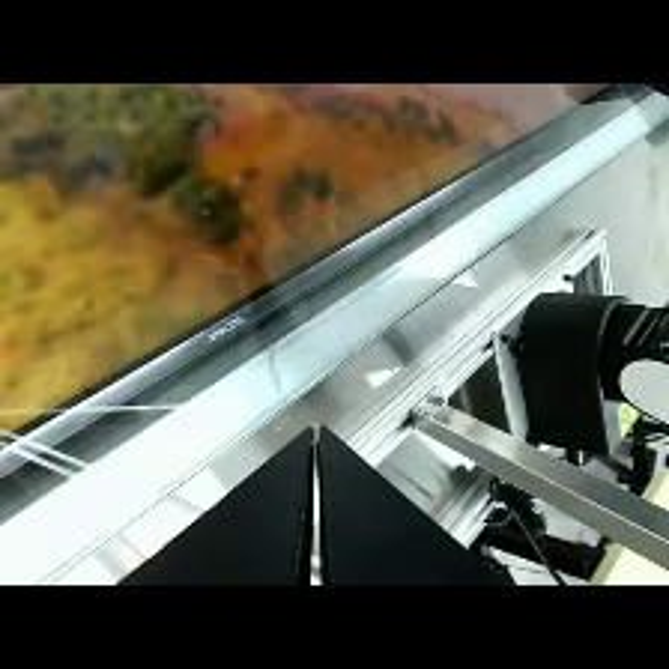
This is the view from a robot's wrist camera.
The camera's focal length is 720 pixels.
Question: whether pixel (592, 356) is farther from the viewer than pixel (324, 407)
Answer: Yes.

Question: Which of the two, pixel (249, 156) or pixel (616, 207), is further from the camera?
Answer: Pixel (616, 207).

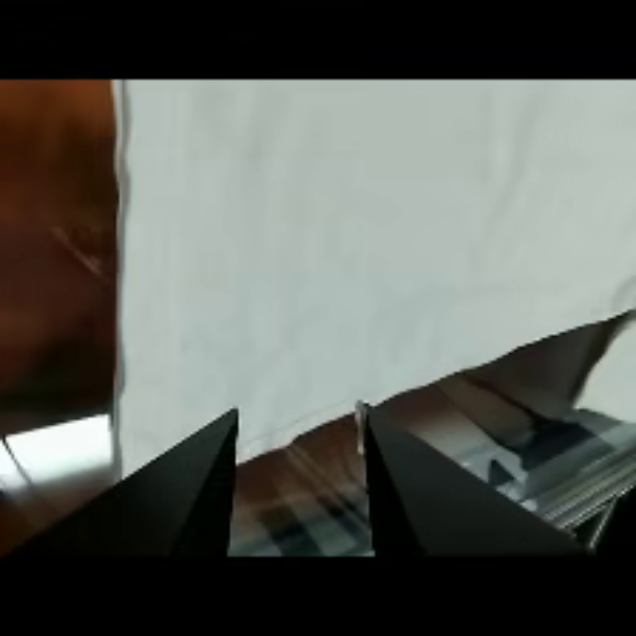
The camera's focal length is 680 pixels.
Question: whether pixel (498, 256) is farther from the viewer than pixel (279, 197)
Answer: Yes.

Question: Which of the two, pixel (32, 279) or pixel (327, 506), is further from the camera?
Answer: Pixel (327, 506).

